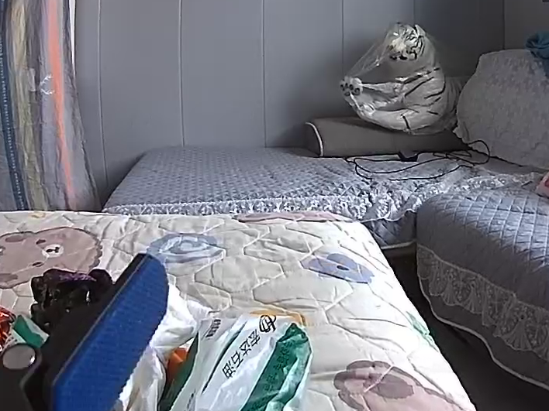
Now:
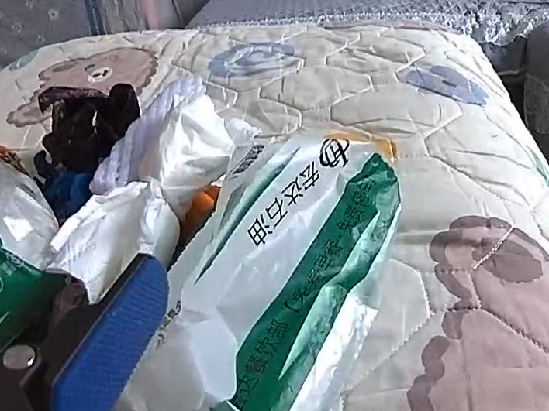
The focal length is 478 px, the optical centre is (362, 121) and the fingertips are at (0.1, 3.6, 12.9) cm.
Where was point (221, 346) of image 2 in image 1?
out of view
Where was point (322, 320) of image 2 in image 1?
out of view
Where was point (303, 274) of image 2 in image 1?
[257, 394]
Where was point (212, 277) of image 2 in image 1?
[207, 394]
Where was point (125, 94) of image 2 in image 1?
[102, 278]
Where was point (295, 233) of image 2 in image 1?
[248, 372]
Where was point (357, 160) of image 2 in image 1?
[282, 328]
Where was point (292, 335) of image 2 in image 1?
out of view
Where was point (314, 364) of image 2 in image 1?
out of view
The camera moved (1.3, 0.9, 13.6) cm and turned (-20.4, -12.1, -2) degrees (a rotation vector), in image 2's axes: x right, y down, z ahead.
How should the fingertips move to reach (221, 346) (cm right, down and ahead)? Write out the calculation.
Match in image 1: out of view, so can't triangulate
Estimated depth ≈ 14.1 cm
Right of the camera ≈ -4.7 cm
Down from the camera ≈ 7.5 cm
Offset = (right, down, depth) - fingertips = (-4.7, 7.5, 14.1) - (0.1, 3.6, 12.9) = (-4.8, 3.9, 1.2) cm
Would the fingertips close on that exact spot? no
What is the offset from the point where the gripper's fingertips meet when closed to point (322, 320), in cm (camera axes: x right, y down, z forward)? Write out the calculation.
Match in image 1: out of view, so can't triangulate
Estimated depth ≈ 17.0 cm
Right of the camera ≈ -1.5 cm
Down from the camera ≈ 7.6 cm
Offset = (right, down, depth) - fingertips = (-1.5, 7.6, 17.0) - (0.1, 3.6, 12.9) = (-1.6, 4.0, 4.1) cm
Would the fingertips close on that exact spot? no
